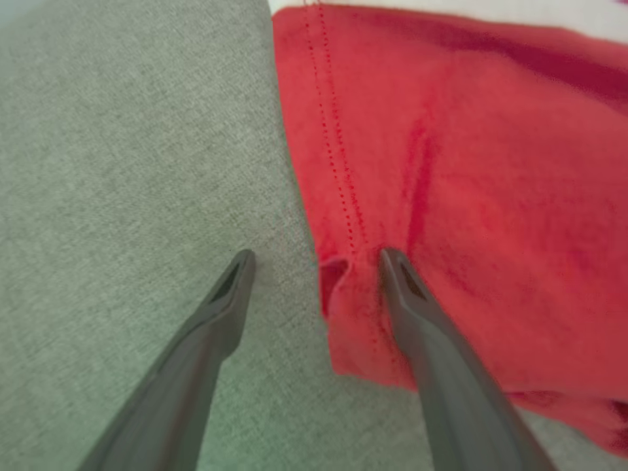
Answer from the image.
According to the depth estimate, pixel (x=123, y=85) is 11.5 cm from the camera.
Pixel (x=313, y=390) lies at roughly 9.4 cm from the camera.
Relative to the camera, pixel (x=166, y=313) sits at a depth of 9.6 cm.
